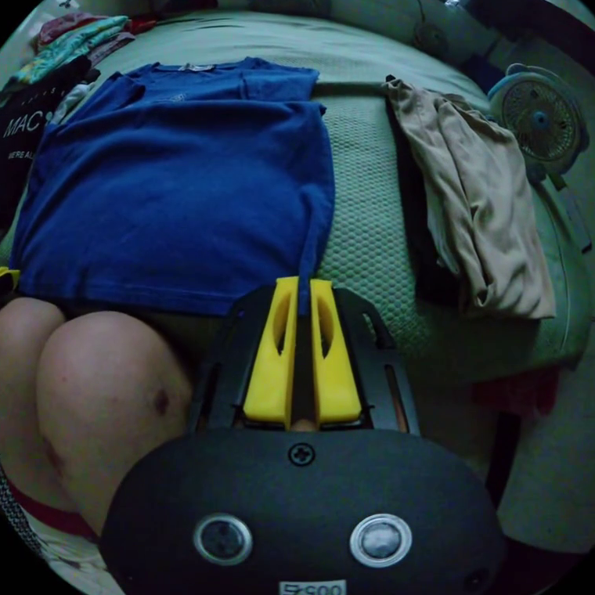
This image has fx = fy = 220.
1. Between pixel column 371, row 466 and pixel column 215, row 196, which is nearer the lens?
Pixel column 371, row 466
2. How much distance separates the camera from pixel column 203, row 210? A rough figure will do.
175 mm
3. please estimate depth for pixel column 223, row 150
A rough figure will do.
195 mm
